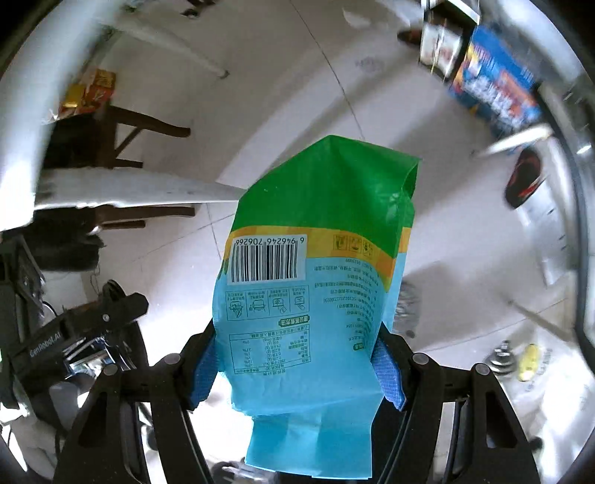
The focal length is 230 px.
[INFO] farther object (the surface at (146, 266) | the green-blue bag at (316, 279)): The surface at (146, 266).
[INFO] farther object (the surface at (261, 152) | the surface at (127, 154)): The surface at (127, 154).
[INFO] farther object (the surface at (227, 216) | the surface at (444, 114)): The surface at (227, 216).
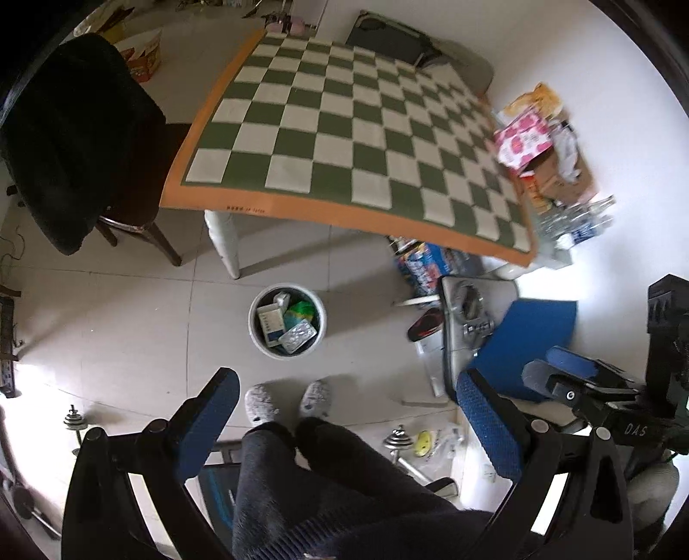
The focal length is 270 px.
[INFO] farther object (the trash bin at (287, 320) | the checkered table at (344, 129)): The trash bin.
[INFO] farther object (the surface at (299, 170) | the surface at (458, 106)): The surface at (458, 106).
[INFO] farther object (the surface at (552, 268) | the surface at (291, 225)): The surface at (291, 225).
